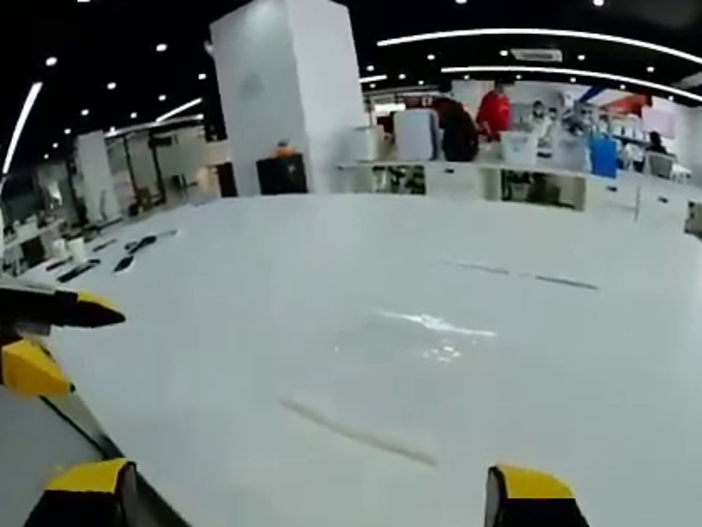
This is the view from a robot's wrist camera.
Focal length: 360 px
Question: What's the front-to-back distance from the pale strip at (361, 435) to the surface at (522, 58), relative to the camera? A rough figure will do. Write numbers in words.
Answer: Four hundred ninety-eight centimetres.

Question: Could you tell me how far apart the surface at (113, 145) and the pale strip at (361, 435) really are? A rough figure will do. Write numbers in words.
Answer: Seven hundred forty-nine centimetres.

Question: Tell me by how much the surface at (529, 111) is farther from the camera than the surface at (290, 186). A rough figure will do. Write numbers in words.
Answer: Two hundred sixty-five centimetres.

